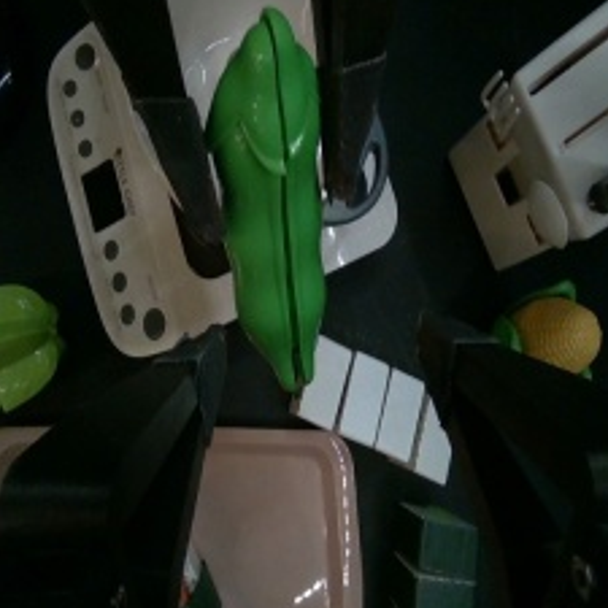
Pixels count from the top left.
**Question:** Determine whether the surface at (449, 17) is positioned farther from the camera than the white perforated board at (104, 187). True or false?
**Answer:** true

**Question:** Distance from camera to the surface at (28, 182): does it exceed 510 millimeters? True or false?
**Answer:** false

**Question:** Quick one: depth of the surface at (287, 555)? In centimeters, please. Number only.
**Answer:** 26.6

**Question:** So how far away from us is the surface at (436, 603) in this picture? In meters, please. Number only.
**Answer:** 0.244

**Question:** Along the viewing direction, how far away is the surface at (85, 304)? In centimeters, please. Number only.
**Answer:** 26.4

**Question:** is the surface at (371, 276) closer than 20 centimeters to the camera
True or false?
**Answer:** false

